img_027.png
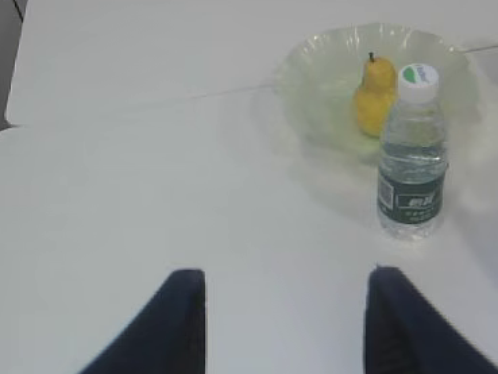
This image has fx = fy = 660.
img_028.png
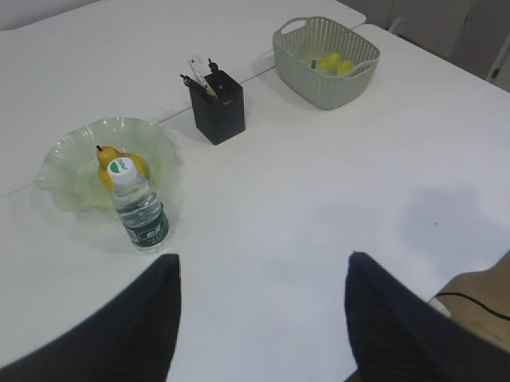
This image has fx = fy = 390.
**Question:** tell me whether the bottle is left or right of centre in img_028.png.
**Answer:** left

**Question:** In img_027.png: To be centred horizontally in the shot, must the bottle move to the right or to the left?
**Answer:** left

